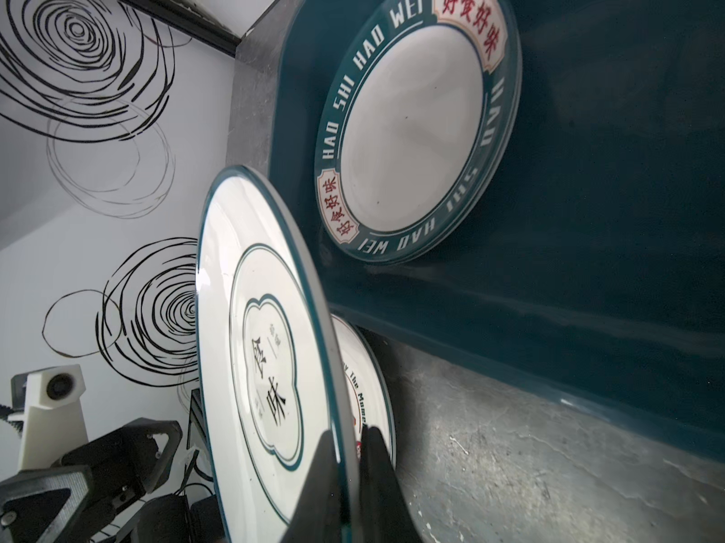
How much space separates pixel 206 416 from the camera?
0.22 metres

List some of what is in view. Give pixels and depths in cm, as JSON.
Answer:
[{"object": "dark teal plastic bin", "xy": [629, 188], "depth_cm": 15.7}]

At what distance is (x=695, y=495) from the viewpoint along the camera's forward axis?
14.1 cm

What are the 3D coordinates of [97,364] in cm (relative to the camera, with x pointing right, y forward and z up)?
(-53.2, 58.2, -17.4)

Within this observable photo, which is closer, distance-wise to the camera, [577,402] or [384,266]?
[577,402]

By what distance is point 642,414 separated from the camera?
100mm

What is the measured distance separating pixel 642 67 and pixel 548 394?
157 mm

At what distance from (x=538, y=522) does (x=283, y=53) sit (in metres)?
0.39

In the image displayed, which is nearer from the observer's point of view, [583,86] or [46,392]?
[583,86]

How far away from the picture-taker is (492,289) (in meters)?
0.20

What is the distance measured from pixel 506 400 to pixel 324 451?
0.16 metres

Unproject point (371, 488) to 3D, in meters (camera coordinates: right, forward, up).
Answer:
(0.002, 0.069, -0.045)

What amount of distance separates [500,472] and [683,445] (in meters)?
0.13

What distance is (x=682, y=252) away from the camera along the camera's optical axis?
14.4 cm

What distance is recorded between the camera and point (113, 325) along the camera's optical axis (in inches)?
23.29

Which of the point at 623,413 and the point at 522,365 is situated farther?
the point at 522,365

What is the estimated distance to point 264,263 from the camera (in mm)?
149

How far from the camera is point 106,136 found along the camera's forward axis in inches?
21.26
